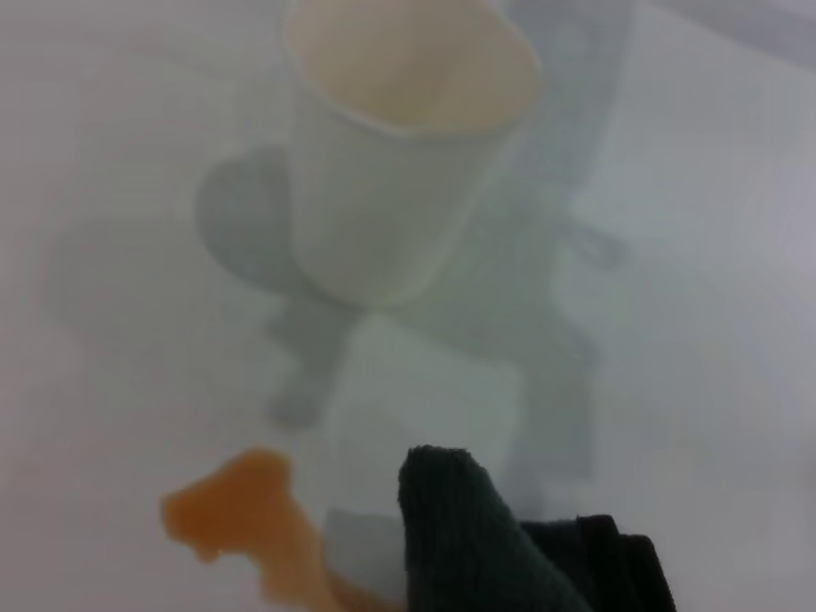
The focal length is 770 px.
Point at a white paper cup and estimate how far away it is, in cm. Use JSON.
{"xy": [415, 88], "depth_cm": 24.3}
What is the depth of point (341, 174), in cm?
20.5
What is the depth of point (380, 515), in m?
0.210
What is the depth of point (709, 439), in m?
0.251
